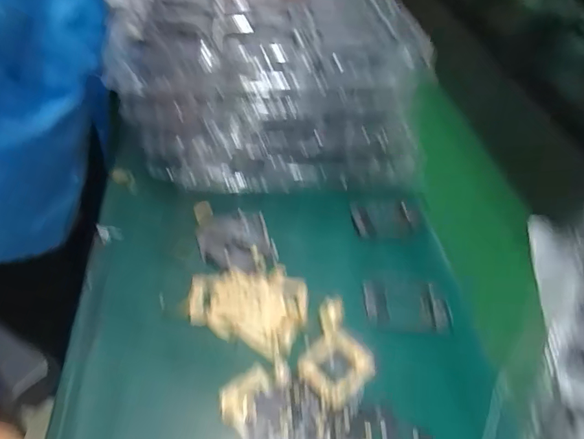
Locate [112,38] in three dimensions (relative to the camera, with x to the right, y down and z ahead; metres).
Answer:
(-0.220, -0.222, 0.507)

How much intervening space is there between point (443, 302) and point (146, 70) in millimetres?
355

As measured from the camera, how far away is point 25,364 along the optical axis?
9.89 inches

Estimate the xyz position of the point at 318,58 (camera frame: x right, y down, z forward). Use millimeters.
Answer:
(23, -149, 406)

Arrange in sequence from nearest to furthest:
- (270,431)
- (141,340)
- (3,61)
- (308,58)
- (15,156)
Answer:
(270,431) < (141,340) < (308,58) < (3,61) < (15,156)

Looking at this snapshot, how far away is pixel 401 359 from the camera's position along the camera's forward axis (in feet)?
1.284

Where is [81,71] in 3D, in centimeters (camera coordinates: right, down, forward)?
(-27.2, -19.1, 53.0)

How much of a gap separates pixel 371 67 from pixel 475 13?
1.084 m

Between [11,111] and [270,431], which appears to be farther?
[11,111]

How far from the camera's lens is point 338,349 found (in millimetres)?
386

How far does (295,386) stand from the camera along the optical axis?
0.357m

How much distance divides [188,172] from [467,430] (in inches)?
13.44

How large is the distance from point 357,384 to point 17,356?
0.808 feet

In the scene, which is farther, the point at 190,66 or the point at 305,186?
the point at 305,186

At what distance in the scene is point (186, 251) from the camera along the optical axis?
42.9 cm

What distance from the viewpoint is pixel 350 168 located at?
1.611 feet

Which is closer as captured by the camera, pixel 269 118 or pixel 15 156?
pixel 269 118

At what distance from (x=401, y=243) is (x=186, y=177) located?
0.789ft

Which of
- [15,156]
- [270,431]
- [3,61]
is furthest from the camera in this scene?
[15,156]

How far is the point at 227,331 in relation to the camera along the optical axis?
1.252 feet

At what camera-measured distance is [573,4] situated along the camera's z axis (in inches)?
45.79

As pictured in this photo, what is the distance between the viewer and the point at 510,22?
4.110ft

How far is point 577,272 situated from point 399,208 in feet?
0.601
